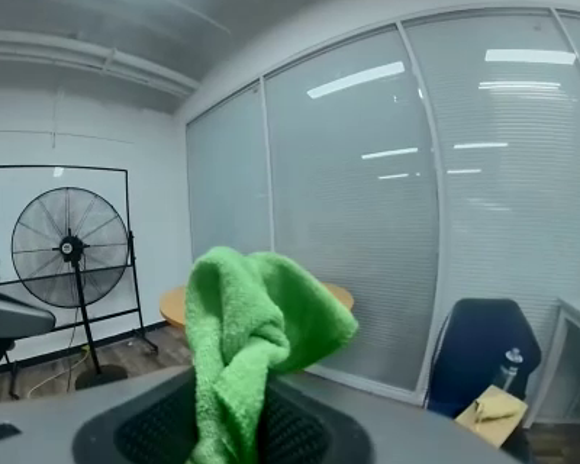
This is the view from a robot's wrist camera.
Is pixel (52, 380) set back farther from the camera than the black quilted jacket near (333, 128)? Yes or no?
No black quilted jacket in view, so I can't say.
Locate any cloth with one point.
(237, 386)
